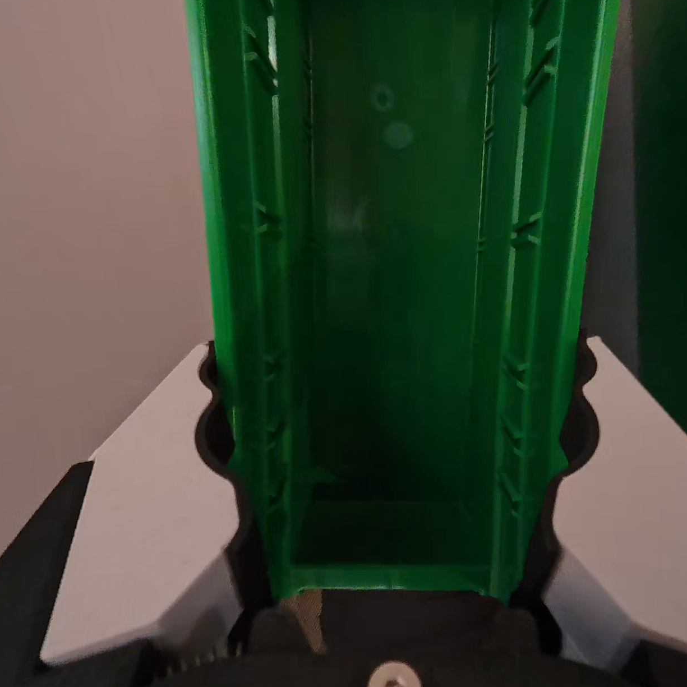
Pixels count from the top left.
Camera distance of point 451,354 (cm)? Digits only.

20.2

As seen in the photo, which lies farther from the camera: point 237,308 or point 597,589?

point 237,308

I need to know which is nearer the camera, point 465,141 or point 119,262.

point 465,141

